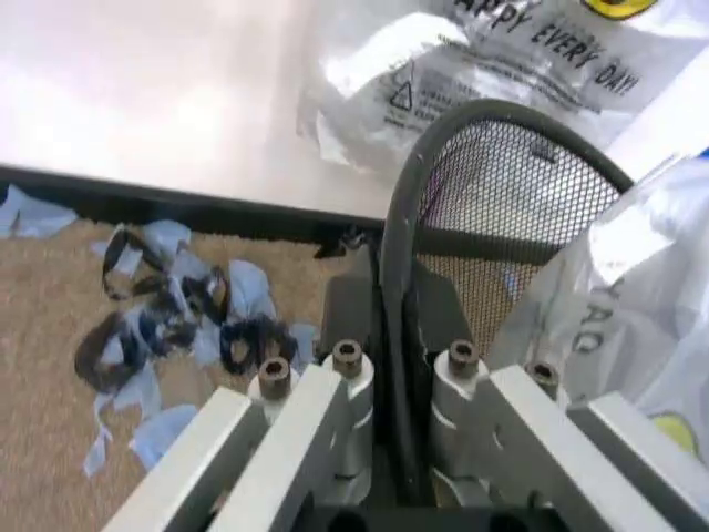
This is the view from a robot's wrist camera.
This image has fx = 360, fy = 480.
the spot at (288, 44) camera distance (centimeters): 29.9
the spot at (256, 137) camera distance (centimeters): 36.2
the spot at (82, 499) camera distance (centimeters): 30.8
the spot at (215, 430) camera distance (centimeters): 7.1
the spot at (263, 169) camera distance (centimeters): 39.3
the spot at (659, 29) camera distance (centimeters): 27.3
